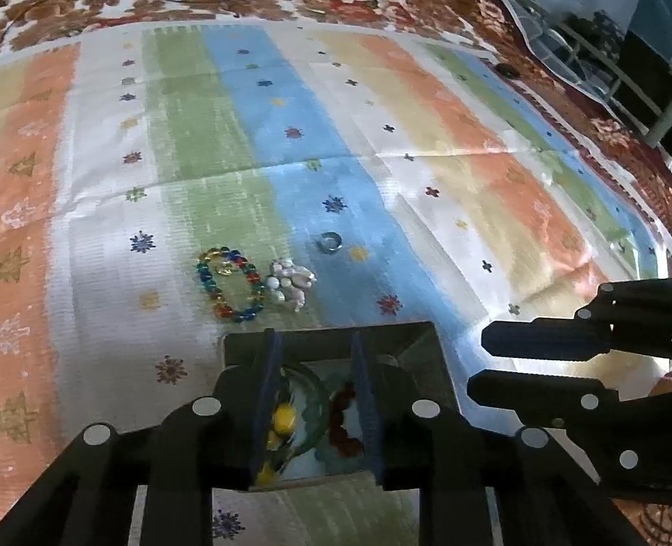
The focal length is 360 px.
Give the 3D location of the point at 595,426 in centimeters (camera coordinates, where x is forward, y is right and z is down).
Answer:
(9.1, 8.7, 5.2)

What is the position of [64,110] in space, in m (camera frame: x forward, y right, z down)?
(0.332, -0.343, -0.203)

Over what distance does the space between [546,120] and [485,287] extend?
622mm

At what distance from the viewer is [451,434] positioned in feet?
0.23

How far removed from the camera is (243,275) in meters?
0.30

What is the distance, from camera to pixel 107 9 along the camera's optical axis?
49.1 cm

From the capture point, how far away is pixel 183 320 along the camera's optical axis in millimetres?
262

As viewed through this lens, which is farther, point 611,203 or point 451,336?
point 611,203

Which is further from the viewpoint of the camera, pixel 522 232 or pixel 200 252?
pixel 522 232

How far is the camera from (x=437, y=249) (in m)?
0.37

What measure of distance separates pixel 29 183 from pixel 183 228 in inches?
7.55

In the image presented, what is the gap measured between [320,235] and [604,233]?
504mm

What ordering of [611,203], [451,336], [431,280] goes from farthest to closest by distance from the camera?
[611,203] → [431,280] → [451,336]

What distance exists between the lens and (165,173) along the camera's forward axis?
33.0 centimetres

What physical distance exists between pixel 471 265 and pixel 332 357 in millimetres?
198

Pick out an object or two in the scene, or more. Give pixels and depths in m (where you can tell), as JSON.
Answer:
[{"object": "striped bedspread", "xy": [214, 139], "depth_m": 0.372}, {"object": "pale green glass bangle", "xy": [315, 409]}, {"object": "silver ring", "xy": [328, 241]}]

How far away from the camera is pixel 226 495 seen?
20.4 centimetres

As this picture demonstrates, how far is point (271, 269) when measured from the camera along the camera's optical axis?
1.018ft
